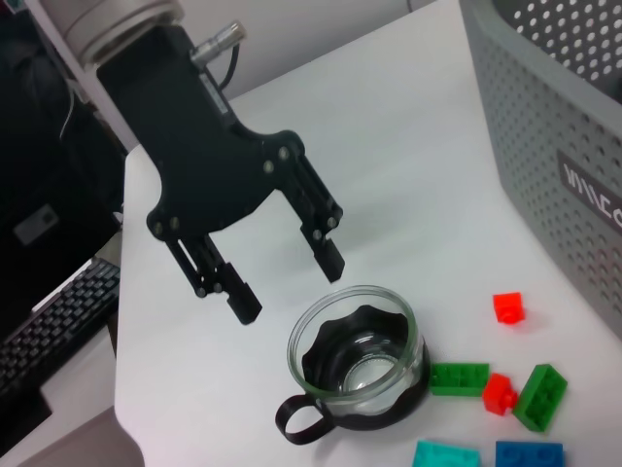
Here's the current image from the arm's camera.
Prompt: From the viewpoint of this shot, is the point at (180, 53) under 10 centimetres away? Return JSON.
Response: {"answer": false}

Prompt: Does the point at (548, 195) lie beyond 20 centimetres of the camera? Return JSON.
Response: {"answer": true}

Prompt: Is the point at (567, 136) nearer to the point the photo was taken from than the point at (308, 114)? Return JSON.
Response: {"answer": true}

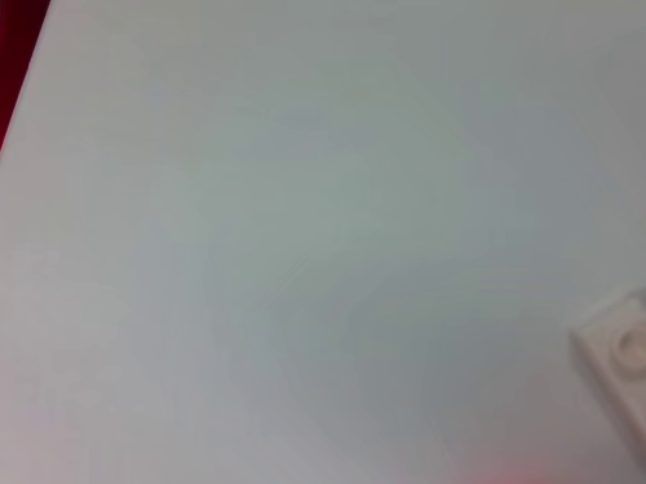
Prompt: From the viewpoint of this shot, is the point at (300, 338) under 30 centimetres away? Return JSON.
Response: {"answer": true}

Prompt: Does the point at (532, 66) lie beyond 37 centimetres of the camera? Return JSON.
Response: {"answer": false}

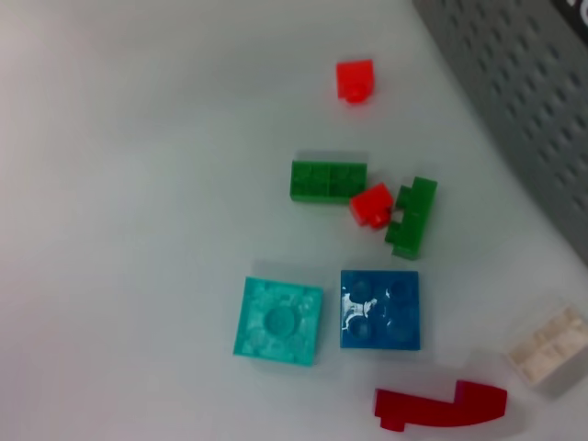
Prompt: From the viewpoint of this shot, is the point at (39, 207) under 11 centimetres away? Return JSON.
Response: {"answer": false}

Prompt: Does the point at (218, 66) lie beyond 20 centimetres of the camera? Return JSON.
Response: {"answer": true}

